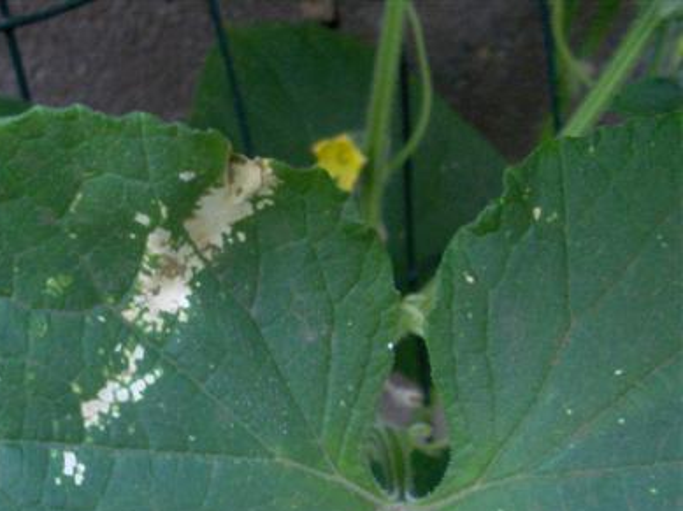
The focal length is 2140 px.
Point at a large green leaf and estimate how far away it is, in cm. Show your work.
Pixel: (332, 104)
Opposite edges: (213, 51), (480, 206)
Span in pixels = sqrt((480 - 213)**2 + (206 - 51)**2) = 309 px
Physical span ~ 7.4 cm
Depth = focal length * physical span / span in pixels = 2140 * 7.4 / 309 = 51.2 cm
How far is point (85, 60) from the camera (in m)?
0.538
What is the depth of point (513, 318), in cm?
32.2
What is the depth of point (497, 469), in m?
0.321
